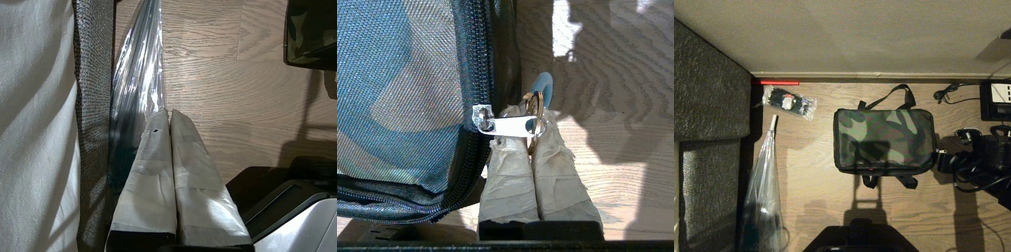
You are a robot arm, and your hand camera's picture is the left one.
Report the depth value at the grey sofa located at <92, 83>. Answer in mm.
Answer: 310 mm
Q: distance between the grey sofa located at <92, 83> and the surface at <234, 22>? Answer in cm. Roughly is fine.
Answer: 40 cm
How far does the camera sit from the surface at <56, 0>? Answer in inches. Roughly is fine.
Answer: 8 in
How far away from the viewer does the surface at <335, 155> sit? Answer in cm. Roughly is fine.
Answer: 63 cm
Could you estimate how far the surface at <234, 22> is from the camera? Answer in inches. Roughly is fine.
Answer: 23 in
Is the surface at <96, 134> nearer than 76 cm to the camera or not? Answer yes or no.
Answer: yes
